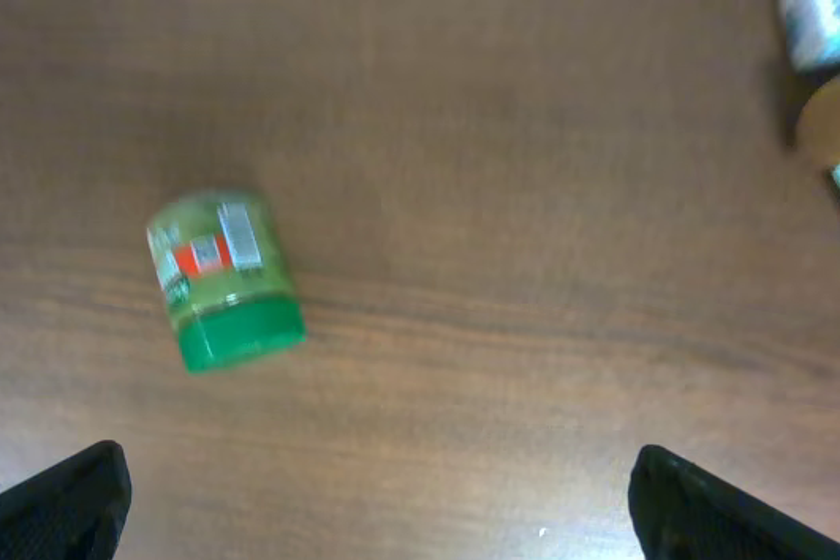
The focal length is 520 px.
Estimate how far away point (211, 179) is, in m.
0.33
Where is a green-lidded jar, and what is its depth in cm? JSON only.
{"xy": [217, 258], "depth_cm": 25.5}
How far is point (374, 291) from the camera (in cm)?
31.4
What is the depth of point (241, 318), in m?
0.25
